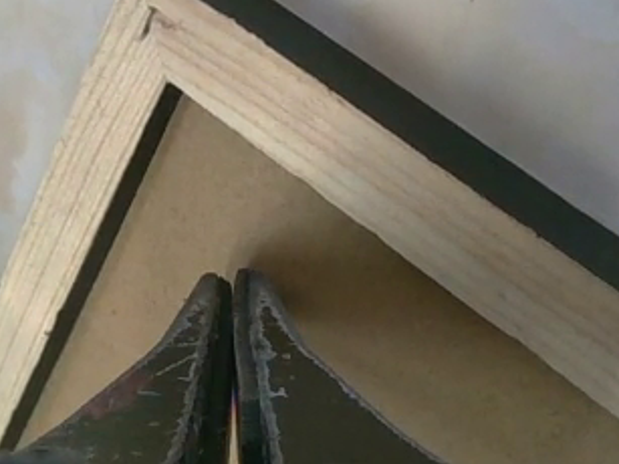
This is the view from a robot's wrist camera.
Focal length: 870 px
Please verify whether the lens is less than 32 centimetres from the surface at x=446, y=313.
yes

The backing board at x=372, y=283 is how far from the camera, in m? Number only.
0.145

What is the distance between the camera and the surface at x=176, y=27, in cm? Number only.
13.1

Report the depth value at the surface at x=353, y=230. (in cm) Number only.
14.3

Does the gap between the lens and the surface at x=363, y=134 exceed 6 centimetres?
yes

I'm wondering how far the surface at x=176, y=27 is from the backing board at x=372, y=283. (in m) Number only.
0.052

